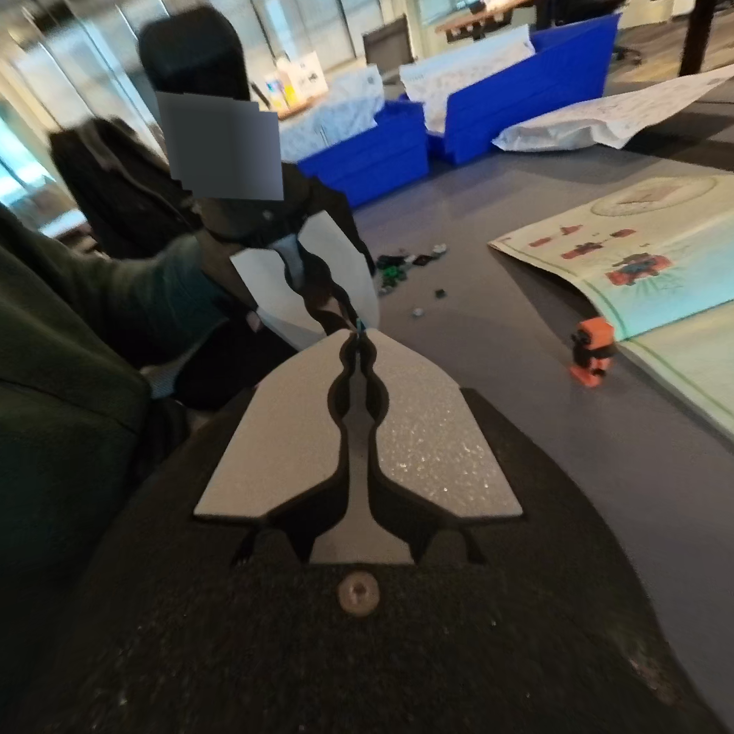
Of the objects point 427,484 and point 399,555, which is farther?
point 399,555

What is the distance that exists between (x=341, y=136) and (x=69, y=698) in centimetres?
73.7

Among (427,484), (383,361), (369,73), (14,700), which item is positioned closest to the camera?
(427,484)

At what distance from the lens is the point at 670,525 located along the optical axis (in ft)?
0.511

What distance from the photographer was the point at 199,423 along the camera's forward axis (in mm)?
311

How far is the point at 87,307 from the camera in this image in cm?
32.5

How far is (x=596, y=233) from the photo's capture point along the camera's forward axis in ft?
0.947

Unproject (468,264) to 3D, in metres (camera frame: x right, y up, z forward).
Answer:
(0.104, 0.107, 0.351)

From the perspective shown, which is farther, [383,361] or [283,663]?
[383,361]

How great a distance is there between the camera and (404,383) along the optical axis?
0.322 feet

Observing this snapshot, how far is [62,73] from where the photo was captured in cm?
471.7

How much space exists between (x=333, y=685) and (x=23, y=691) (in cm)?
20.1

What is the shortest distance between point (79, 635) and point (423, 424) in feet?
0.229

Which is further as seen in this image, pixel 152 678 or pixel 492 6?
pixel 492 6

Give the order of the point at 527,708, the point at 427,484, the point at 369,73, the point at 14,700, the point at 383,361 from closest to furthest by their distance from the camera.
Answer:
the point at 527,708, the point at 427,484, the point at 383,361, the point at 14,700, the point at 369,73

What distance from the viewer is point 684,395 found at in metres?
0.189

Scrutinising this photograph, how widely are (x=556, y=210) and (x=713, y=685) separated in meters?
0.379

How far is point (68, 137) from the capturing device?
0.972 metres

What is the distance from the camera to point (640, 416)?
0.192m

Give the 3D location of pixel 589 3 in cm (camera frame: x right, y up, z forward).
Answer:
(177.1, 291.8, 267.1)

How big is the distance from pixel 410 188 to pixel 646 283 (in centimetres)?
43.3

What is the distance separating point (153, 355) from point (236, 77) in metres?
0.302

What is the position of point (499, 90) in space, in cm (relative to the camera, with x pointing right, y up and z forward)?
(19.7, 41.4, 49.9)
